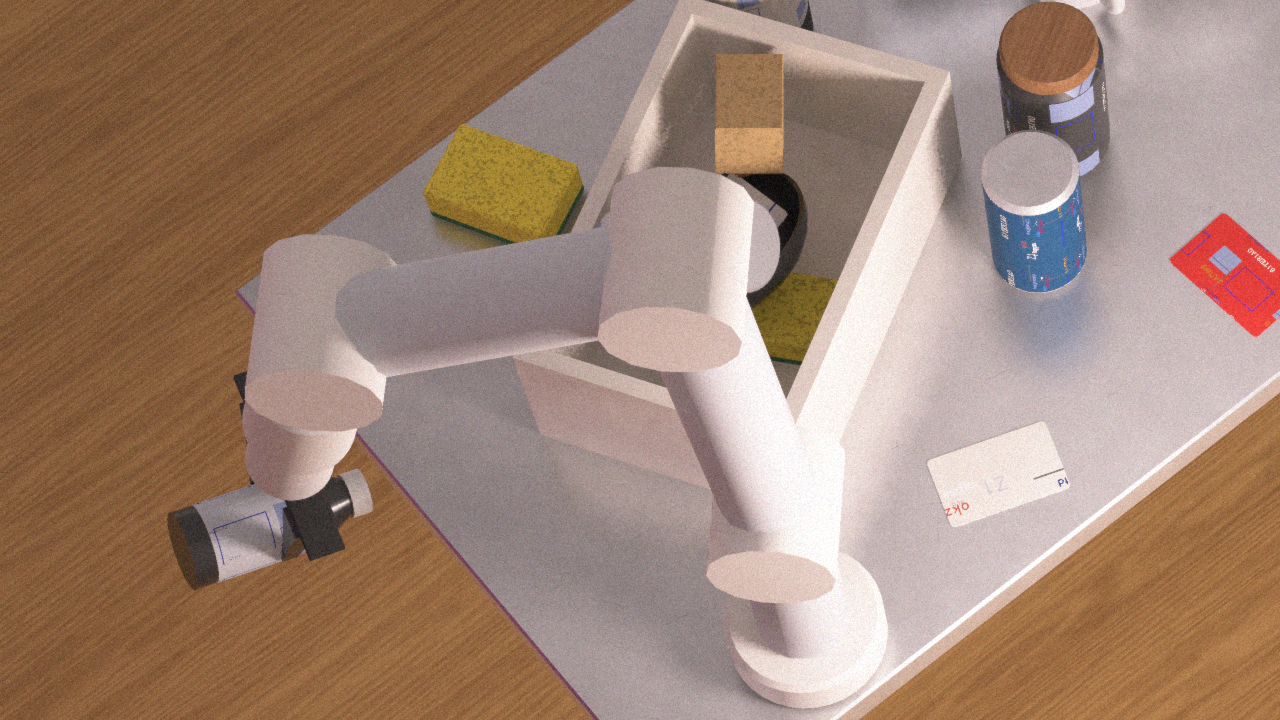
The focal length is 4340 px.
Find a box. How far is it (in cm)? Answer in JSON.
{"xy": [749, 113], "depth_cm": 297.0}
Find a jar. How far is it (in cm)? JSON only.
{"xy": [1055, 78], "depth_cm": 294.1}
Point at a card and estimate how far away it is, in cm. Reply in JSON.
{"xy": [998, 474], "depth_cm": 296.3}
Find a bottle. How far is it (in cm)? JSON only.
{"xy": [248, 529], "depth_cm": 279.9}
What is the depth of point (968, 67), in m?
3.111
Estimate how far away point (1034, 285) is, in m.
3.007
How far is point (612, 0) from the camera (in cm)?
407.1
